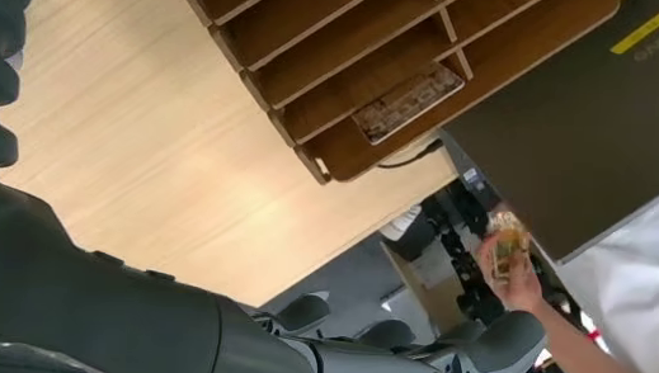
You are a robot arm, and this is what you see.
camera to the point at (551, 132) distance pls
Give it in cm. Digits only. 41.0
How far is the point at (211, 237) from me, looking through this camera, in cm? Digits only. 57.3
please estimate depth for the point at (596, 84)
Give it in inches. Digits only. 16.5
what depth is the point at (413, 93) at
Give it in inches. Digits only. 11.1
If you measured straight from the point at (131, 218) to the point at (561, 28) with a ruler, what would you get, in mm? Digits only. 376
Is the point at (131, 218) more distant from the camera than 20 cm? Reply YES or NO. YES
